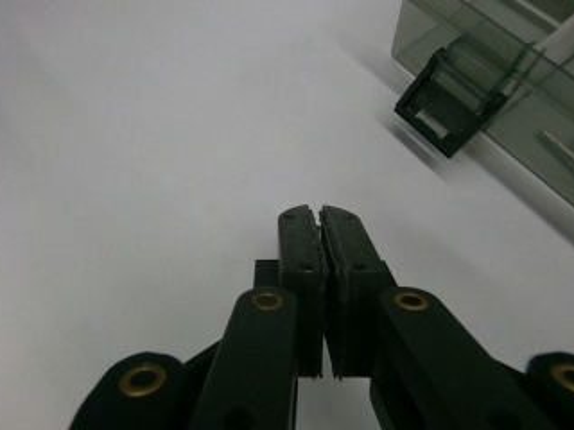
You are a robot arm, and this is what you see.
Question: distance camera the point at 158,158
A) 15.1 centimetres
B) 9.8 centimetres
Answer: A

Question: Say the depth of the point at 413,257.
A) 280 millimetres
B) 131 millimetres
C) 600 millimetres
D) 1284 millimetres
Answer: B

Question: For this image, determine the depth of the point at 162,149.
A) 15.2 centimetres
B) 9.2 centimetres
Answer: A

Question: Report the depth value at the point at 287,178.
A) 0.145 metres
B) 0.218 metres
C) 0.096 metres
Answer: A

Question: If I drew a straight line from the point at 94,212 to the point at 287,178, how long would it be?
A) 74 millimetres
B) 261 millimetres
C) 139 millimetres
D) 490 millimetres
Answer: A

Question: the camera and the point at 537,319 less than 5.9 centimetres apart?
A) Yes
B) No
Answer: B

